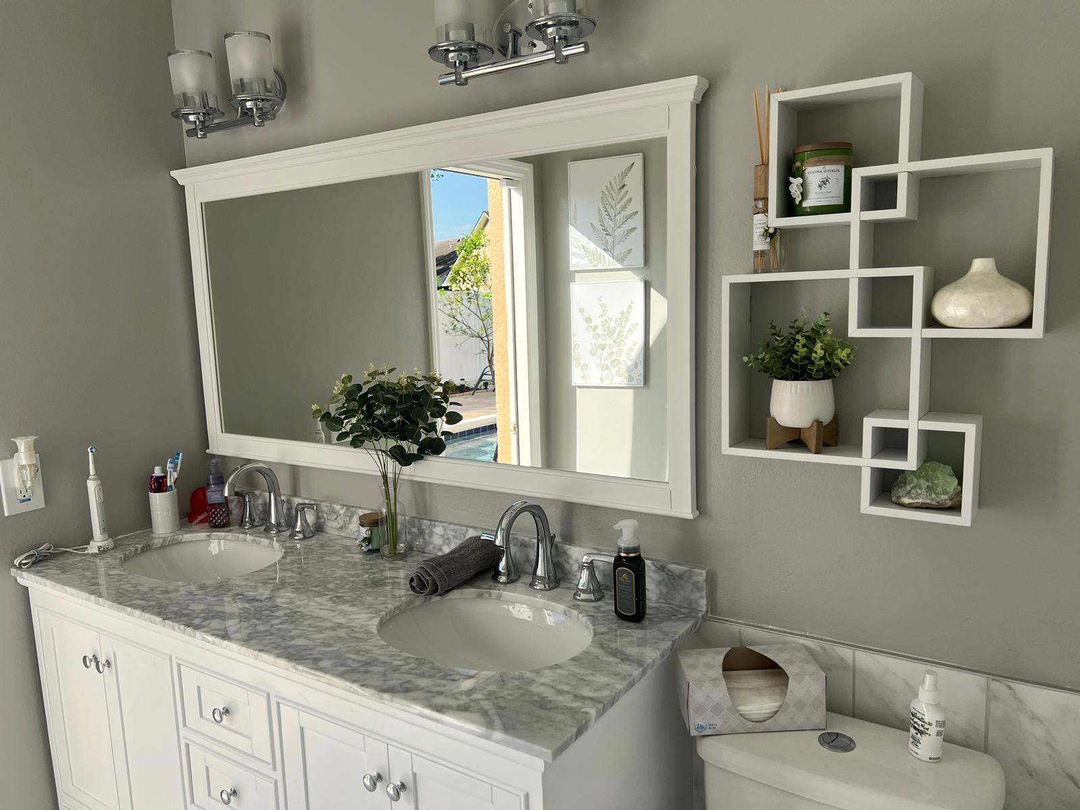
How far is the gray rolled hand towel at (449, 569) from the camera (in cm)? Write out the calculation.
Endpoints: (410, 589), (497, 546)
Real size ≈ 20.9 cm
Size in pixels = √((497 − 410)² + (589 − 546)²) = 97 px
Focal length ≈ 790 px
Distance = focal length × real size / size in pixels = 790 × 20.9 / 97 = 170.2 cm
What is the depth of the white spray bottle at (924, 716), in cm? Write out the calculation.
Endpoints: (928, 670), (926, 762)
Real size ≈ 14.7 cm
Size in pixels = √((928 − 926)² + (762 − 670)²) = 92 px
Distance = focal length × real size / size in pixels = 790 × 14.7 / 92 = 126.2 cm
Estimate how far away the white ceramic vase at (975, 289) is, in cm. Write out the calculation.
Endpoints: (931, 301), (1033, 301)
Real size ≈ 15.1 cm
Size in pixels = 1033 − 931 = 102 px
Distance = focal length × real size / size in pixels = 790 × 15.1 / 102 = 117.0 cm
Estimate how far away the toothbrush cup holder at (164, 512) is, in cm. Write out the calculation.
Endpoints: (162, 492), (167, 535)
Real size ≈ 12.3 cm
Size in pixels = √((167 − 162)² + (535 − 492)²) = 43 px
Distance = focal length × real size / size in pixels = 790 × 12.3 / 43 = 226.0 cm
